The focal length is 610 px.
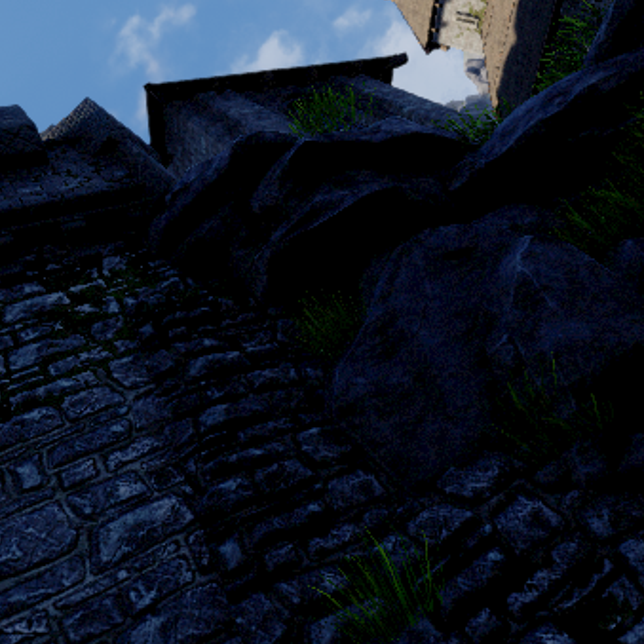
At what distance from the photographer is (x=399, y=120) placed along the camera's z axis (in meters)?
8.32

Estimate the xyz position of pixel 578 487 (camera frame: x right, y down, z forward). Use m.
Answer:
(1.99, 1.28, 4.99)

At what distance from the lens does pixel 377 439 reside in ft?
18.4

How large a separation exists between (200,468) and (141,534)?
0.75m

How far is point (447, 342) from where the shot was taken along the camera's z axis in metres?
6.08

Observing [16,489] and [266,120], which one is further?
[266,120]

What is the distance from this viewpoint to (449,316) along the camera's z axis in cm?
628

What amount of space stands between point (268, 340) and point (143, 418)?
1.69 m

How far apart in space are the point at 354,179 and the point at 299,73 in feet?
28.5

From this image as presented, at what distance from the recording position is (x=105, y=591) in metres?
4.51

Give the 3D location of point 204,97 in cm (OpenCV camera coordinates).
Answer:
(-272, -514, 1350)

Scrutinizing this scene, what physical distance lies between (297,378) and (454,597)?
2712 mm

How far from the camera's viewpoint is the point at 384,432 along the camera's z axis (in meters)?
5.62

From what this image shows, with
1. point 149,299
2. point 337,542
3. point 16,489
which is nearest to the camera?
point 337,542

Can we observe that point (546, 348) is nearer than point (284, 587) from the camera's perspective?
No

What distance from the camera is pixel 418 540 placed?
469 centimetres

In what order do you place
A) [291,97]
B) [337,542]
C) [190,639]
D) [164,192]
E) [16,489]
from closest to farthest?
[190,639] → [337,542] → [16,489] → [164,192] → [291,97]

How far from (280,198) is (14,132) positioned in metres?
5.26

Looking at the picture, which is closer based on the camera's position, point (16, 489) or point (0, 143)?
point (16, 489)

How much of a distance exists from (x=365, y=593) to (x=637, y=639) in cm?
172

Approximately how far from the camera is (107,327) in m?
7.03

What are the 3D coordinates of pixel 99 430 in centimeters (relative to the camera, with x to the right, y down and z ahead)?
(-216, 103, 576)

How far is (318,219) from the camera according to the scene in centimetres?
716
